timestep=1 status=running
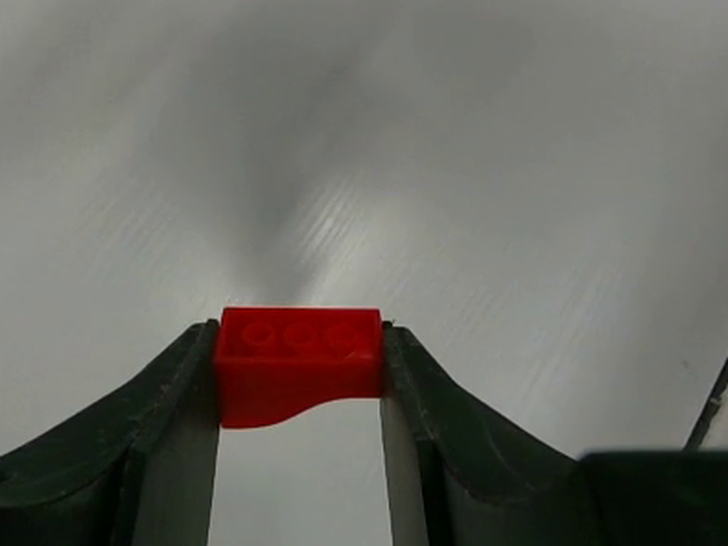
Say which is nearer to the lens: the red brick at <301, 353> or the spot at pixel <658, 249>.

the red brick at <301, 353>

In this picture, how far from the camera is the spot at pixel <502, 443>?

8.7 cm

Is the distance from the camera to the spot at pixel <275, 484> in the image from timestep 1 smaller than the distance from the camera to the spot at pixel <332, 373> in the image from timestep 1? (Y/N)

N

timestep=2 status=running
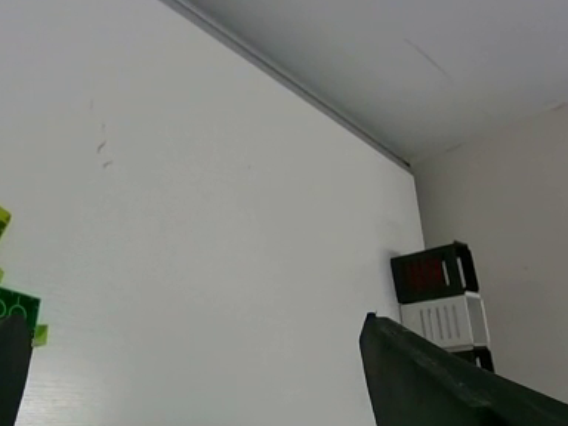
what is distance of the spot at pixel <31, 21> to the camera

50.6 cm

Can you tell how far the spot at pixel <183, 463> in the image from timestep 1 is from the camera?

10.7 cm

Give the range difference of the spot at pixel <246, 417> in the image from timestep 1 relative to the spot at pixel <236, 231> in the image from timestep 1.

-21.8 cm

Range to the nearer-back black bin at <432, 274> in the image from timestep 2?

93.9 cm

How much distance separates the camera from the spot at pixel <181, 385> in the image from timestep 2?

52.6 cm

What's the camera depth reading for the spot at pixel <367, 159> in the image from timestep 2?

102.6 cm

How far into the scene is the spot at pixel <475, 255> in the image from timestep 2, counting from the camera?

114.3 cm

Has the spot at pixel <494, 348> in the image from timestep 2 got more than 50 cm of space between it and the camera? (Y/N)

Y

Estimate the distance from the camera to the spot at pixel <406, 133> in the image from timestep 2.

116.0 cm

